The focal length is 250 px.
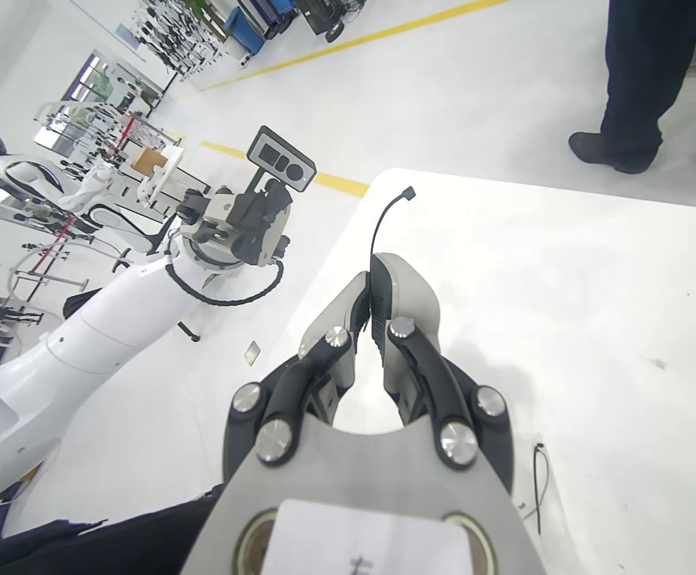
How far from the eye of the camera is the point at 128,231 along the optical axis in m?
2.16

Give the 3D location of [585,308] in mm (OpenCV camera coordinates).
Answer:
(260, 47, 291)

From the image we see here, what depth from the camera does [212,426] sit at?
1542 mm

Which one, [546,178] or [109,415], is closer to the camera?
[546,178]

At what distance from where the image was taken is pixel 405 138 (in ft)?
5.20

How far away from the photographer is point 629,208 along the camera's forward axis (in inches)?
11.87

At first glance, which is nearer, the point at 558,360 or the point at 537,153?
the point at 558,360

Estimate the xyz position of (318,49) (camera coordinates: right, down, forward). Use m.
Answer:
(-0.604, -2.614, 2.889)

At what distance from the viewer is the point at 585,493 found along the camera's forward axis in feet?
0.79

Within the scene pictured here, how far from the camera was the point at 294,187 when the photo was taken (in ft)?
0.90

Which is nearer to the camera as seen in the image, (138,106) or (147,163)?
(147,163)

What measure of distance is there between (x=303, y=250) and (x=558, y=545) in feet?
5.42

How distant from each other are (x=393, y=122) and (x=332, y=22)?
209.5cm

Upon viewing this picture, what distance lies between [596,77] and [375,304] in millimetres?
1659

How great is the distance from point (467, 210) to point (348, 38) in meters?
3.20

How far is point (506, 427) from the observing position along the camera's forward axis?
0.204 feet

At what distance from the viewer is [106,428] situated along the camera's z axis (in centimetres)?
221.8

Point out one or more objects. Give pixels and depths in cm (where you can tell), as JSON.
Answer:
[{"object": "spare tie", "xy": [537, 491]}, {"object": "worktop", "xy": [545, 273], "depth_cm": 32.6}, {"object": "black zip tie", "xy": [380, 218]}]
